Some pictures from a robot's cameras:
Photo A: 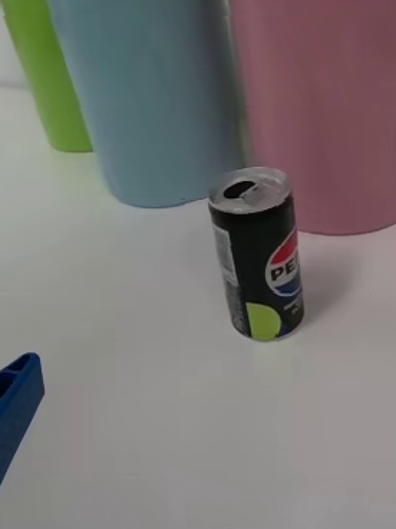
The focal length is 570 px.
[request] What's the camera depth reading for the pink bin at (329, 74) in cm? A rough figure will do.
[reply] 38 centimetres.
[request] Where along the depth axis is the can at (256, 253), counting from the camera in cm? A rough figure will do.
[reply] 34 centimetres.
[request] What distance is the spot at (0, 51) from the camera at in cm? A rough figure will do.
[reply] 91 centimetres.
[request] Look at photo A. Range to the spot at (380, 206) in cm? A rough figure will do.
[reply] 44 centimetres.
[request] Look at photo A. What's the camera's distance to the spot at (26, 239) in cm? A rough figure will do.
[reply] 54 centimetres.
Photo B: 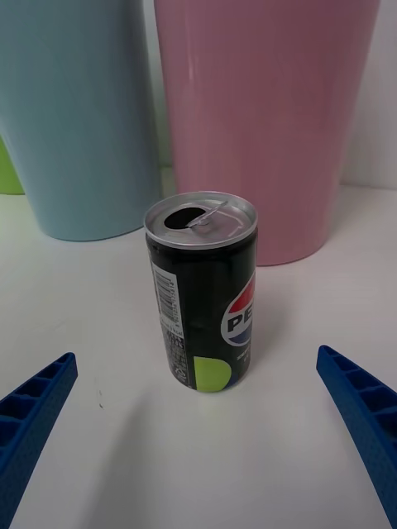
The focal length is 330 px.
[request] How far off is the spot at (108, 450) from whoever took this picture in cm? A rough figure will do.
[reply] 17 centimetres.
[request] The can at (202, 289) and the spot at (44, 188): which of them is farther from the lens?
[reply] The spot at (44, 188).
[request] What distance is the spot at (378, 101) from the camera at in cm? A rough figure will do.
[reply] 35 centimetres.
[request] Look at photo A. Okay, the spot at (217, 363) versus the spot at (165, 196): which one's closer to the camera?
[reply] The spot at (217, 363).
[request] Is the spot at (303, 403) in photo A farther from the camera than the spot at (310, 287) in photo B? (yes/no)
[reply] Yes.
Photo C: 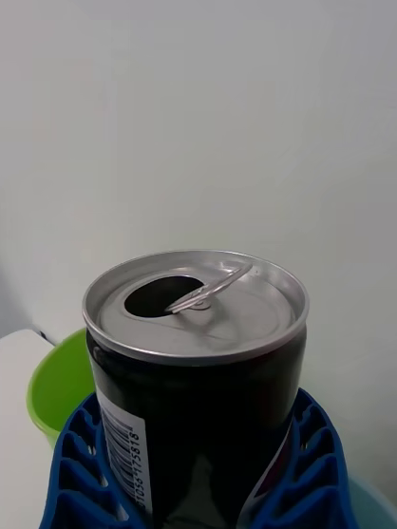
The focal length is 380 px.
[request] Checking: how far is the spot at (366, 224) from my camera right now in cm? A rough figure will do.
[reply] 21 centimetres.
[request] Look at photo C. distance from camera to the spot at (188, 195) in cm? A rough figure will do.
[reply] 30 centimetres.
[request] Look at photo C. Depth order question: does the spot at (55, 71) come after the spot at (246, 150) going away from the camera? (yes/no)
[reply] Yes.
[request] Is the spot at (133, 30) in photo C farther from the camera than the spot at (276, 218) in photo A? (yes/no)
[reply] No.
